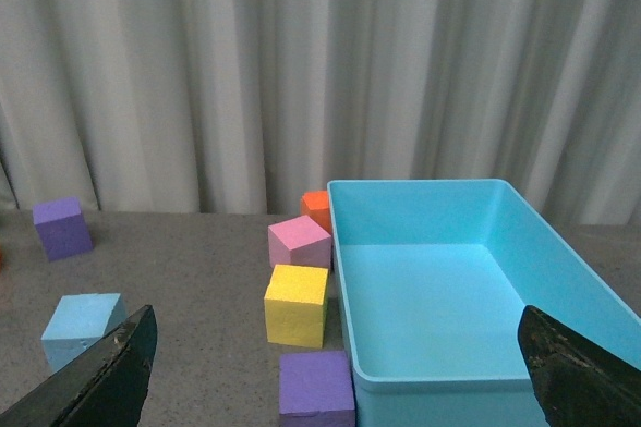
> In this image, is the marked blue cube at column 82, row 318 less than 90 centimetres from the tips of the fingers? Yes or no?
yes
